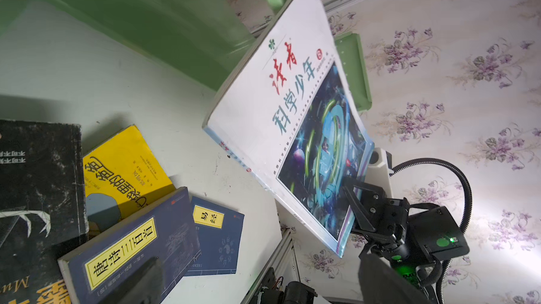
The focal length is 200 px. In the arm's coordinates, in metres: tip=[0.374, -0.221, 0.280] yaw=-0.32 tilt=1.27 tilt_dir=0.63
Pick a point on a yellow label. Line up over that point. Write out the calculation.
Yellow label: pixel (108, 262)
Spot straight below the gripper: (49, 255)
Gap right in the picture ≈ 0.050 m
Gap up in the picture ≈ -0.008 m
Picture right, in the arm's axes = (cos(yaw), sin(yaw)) = (cos(-0.32), sin(-0.32)) = (0.949, -0.315)
Picture up, in the arm's axes = (-sin(yaw), cos(yaw)) = (0.315, 0.949)
Move = gap right × picture right + gap up × picture up = 0.050 × (0.949, -0.315) + (-0.008) × (0.315, 0.949) = (0.045, -0.023) m
Goal = tip + move = (0.374, -0.221) + (0.045, -0.023) = (0.419, -0.244) m
Length of the move = √(0.045² + (-0.023)²) = 0.051 m
Lined up already (within 0.02 m)? 0.051 ≥ 0.02, so no
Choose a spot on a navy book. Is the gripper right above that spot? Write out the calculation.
Navy book: pixel (218, 220)
Spot straight below the gripper: (49, 255)
Gap right in the picture ≈ 0.271 m
Gap up in the picture ≈ 0.056 m
Picture right, in the arm's axes = (cos(yaw), sin(yaw)) = (cos(-0.32), sin(-0.32)) = (0.949, -0.315)
Picture up, in the arm's axes = (-sin(yaw), cos(yaw)) = (0.315, 0.949)
Move = gap right × picture right + gap up × picture up = 0.271 × (0.949, -0.315) + 0.056 × (0.315, 0.949) = (0.275, -0.032) m
Goal = tip + move = (0.374, -0.221) + (0.275, -0.032) = (0.649, -0.253) m
Length of the move = √(0.275² + (-0.032)²) = 0.277 m
Lined up (within 0.02 m)? 0.277 ≥ 0.02, so no
